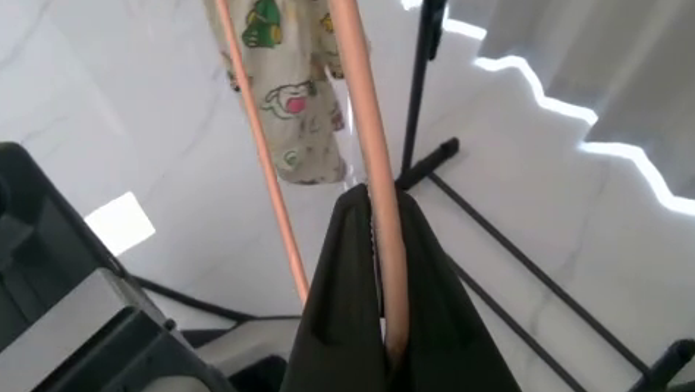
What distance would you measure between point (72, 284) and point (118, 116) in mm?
1125

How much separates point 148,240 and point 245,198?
0.271 m

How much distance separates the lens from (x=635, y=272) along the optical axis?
1.166 metres

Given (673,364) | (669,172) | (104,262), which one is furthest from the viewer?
(669,172)

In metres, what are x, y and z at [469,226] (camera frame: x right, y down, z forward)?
(0.316, 0.080, 1.237)

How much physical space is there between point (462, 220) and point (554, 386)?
1.445ft

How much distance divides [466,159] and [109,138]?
1034mm

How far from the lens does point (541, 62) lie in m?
1.384

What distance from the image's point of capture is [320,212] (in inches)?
49.39

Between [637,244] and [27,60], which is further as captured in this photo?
[27,60]

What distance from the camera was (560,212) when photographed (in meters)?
1.252

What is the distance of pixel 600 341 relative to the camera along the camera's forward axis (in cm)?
108.9

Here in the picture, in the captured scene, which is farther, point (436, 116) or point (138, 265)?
point (436, 116)

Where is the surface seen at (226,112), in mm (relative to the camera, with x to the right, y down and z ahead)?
(-363, -251, 1421)

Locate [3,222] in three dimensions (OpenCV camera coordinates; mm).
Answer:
(-336, 26, 448)

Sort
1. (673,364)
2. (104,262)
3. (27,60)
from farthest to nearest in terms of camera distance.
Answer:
1. (27,60)
2. (673,364)
3. (104,262)

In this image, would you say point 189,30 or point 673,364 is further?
point 189,30

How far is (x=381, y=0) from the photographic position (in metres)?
1.619

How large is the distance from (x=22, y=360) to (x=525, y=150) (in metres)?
1.252

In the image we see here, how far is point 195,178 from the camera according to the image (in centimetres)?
130.7

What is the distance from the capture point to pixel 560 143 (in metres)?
1.341

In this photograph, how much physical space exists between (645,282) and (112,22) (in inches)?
69.87

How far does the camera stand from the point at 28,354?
0.400 metres
